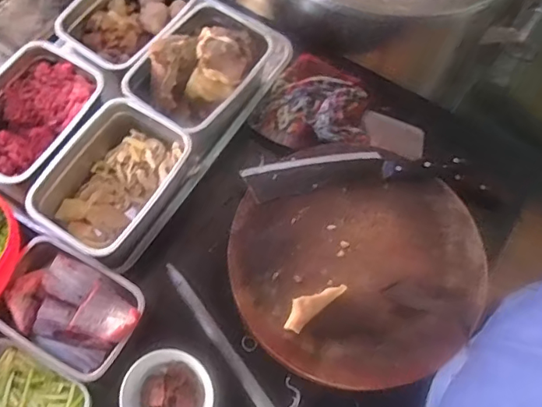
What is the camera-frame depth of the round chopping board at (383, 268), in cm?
67.1
